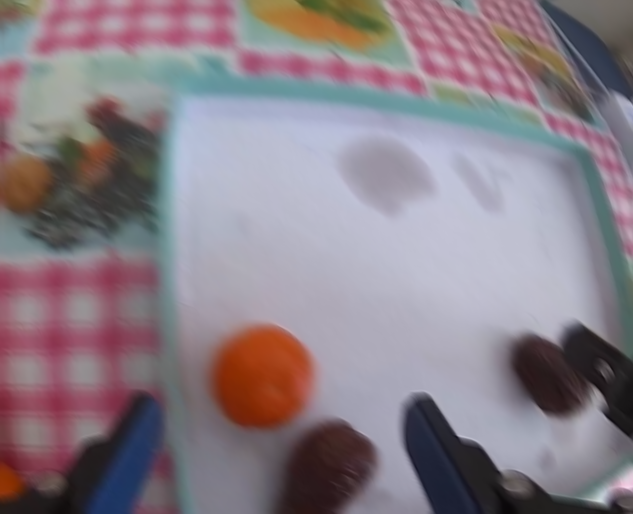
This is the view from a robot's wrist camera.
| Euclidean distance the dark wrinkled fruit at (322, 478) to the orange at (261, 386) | 4.2 centimeters |
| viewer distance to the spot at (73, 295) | 15.6 centimeters |
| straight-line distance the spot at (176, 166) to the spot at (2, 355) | 11.2 centimeters |
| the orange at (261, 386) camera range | 13.7 centimeters |
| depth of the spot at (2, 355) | 13.6 centimeters |
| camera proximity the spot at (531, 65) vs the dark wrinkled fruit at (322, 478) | The dark wrinkled fruit at (322, 478) |
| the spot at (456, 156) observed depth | 24.7 centimeters |
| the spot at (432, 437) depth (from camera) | 8.9 centimeters |
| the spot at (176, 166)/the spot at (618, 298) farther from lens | The spot at (618, 298) |
